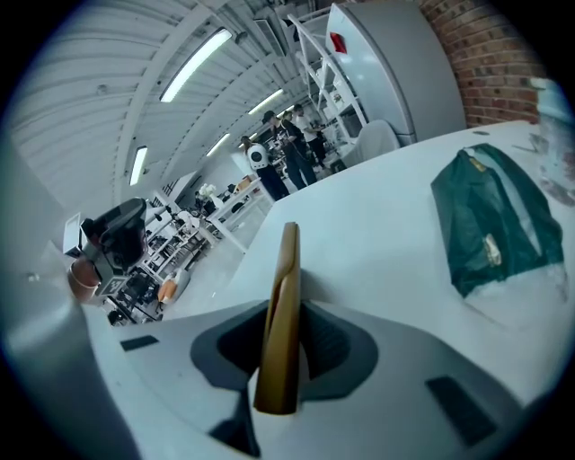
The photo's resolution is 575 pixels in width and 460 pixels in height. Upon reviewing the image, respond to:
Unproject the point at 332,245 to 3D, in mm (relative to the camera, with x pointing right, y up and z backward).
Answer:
(65, -18, -193)

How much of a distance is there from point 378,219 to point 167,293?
13.730 feet

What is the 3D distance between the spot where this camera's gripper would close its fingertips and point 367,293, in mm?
87

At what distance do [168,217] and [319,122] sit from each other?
8.353 meters

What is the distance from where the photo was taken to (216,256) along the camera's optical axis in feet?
10.258

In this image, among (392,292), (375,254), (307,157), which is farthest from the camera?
(307,157)

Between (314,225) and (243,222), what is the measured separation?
3691 mm

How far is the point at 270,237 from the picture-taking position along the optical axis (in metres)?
0.319

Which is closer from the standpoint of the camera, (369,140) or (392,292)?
(392,292)

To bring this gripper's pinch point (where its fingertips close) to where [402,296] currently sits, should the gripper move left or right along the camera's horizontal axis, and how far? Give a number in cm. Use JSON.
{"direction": "right", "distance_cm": 11.0}

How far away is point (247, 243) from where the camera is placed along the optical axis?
2444mm

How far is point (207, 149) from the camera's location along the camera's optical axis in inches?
166.97

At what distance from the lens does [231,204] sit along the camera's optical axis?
4.792 feet

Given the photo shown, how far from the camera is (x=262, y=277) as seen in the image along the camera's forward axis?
0.228 m

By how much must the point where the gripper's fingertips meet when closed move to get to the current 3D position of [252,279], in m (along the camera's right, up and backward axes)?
(-0.057, -0.032, -0.129)

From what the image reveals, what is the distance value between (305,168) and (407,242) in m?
2.292

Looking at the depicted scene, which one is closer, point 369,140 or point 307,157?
point 369,140

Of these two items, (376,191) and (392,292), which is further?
(376,191)

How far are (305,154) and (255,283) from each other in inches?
90.73

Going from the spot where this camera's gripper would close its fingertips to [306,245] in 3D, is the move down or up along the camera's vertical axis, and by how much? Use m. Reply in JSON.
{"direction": "up", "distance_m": 0.032}

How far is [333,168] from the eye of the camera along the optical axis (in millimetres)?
976

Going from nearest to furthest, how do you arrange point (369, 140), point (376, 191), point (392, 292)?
1. point (392, 292)
2. point (376, 191)
3. point (369, 140)

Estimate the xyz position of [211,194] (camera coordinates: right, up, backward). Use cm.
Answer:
(-98.2, 49.6, -157.2)

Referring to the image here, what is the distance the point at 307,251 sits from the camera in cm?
21.4

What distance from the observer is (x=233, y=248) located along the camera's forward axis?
293.7 cm

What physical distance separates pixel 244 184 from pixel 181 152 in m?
3.765

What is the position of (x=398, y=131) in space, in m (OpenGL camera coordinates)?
(0.669, 0.617, -0.572)
